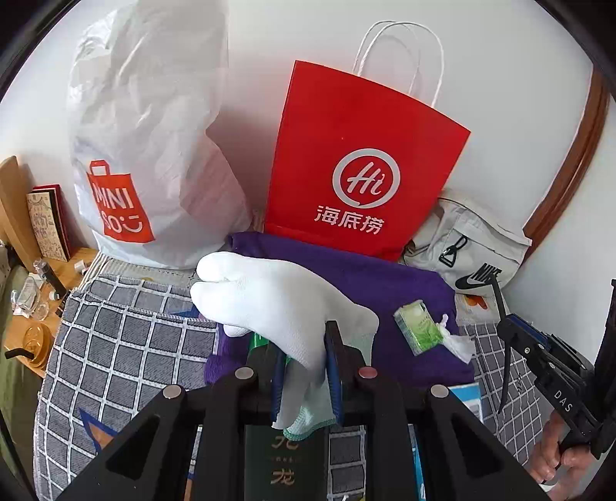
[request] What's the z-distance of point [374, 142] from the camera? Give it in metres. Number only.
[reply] 0.229
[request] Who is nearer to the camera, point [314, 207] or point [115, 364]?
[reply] point [115, 364]
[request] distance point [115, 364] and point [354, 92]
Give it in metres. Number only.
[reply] 0.395
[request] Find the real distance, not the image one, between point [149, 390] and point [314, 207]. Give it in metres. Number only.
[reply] 0.299
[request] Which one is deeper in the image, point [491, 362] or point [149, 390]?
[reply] point [491, 362]
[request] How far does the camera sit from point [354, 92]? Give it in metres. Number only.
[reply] 0.187
